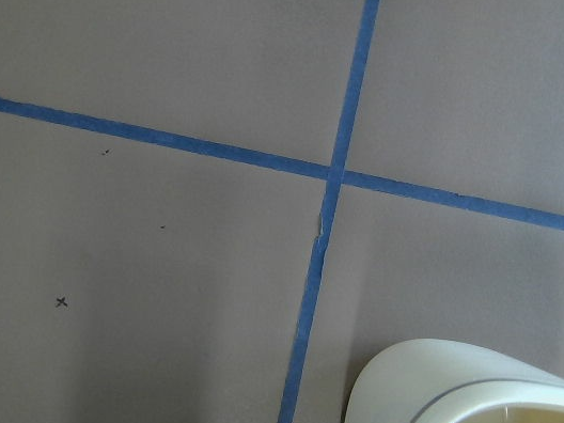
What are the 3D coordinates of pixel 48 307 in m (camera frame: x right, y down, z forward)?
(-0.160, 0.065, 0.334)

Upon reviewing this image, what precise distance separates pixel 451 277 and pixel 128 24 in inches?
11.30

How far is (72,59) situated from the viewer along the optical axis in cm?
34.1

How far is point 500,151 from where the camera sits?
1.159 feet

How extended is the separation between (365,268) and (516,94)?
0.164 m

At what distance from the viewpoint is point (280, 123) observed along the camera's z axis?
346 millimetres

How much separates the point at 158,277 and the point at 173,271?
0.43 inches

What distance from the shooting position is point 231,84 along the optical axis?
346 millimetres

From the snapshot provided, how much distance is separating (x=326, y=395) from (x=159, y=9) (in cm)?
29.3

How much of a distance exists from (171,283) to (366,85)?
0.194 meters

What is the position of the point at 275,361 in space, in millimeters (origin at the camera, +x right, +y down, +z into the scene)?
(-5, 103, 339)

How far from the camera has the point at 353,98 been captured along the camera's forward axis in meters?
0.350

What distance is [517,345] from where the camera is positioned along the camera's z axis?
1.145ft

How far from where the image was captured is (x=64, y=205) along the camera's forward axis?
337 mm

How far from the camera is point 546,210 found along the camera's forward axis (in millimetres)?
353

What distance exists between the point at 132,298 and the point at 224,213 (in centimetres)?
8.6

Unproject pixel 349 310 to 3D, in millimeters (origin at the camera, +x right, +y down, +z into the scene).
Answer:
(47, 69, 343)

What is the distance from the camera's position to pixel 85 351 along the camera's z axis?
0.334m
